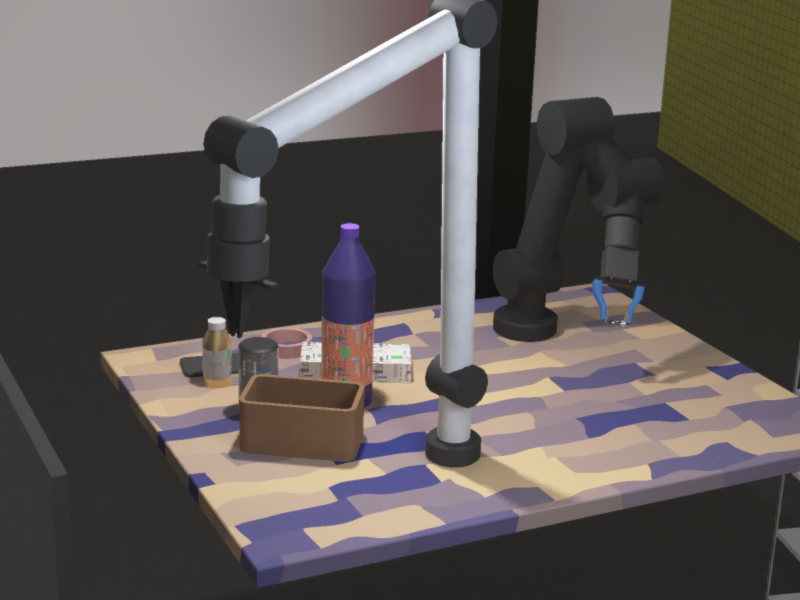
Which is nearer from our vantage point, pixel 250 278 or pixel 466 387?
pixel 250 278

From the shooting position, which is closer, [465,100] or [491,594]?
[465,100]

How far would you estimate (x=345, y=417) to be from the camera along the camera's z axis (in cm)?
227.3

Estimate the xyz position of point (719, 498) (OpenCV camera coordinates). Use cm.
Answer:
(85.1, 52.9, 391.8)

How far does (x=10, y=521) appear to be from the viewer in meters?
2.137

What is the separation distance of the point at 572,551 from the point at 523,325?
1044 millimetres

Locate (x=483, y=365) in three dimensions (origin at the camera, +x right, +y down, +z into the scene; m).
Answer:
(0.152, 0.119, 2.679)

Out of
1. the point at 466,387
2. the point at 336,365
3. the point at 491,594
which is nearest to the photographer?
the point at 466,387

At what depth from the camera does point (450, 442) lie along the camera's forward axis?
229.5 cm

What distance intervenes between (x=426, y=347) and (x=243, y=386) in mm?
452

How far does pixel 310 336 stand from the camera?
2.720m

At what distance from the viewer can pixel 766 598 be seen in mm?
3439

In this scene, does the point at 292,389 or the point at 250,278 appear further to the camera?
the point at 292,389

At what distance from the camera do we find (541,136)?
2608 millimetres

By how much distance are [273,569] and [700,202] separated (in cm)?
484.9

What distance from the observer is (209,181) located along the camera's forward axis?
660.6 cm

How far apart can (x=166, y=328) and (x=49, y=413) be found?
731mm

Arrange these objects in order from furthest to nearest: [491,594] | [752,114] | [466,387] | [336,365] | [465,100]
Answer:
[752,114], [491,594], [336,365], [466,387], [465,100]

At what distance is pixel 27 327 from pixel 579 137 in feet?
9.308

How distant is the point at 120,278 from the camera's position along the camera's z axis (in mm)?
5376

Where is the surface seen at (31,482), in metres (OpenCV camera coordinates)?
(-0.484, 0.240, 1.934)

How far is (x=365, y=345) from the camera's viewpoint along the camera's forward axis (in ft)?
8.036

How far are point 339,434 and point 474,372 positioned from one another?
0.761 feet
